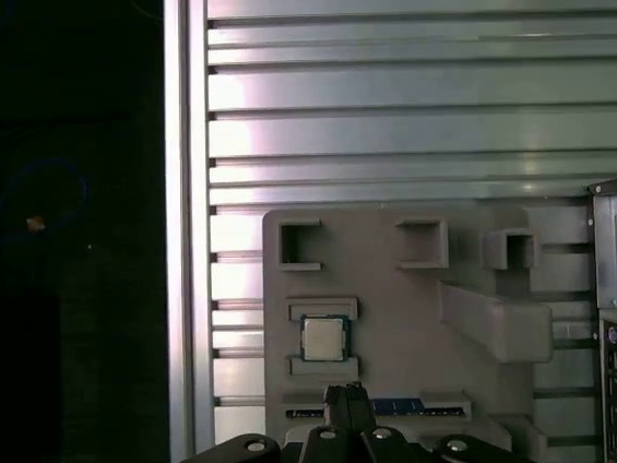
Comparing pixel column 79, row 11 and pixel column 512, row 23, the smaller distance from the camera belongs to pixel column 512, row 23.
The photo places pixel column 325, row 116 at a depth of 0.365 metres.
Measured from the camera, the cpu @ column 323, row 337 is 0.338 metres away.
